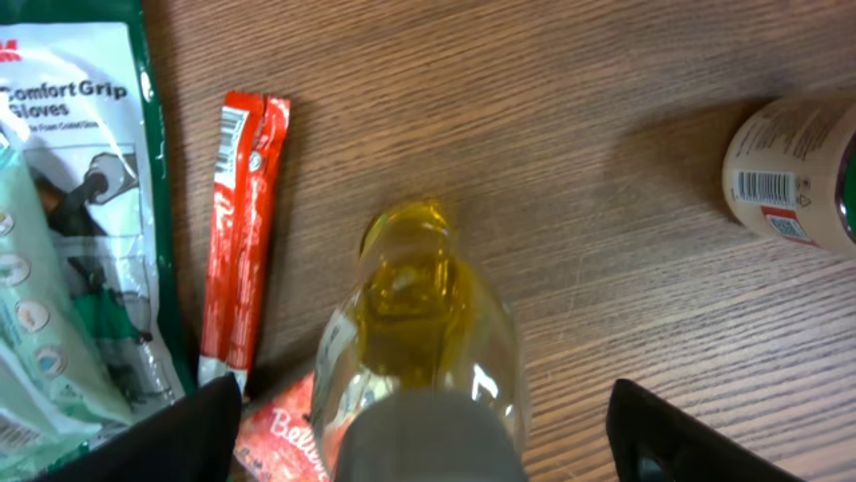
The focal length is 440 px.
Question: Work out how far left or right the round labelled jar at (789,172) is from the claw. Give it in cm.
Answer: right: 14.1

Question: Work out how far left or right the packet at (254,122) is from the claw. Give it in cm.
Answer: left: 7.2

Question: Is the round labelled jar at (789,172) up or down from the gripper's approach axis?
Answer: up

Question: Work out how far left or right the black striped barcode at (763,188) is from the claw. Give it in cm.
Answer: right: 14.1

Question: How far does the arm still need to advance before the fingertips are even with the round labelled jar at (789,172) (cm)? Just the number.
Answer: 9.1

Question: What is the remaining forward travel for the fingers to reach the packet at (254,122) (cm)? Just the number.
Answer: 11.5

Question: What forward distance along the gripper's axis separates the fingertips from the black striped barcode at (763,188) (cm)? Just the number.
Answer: 10.1

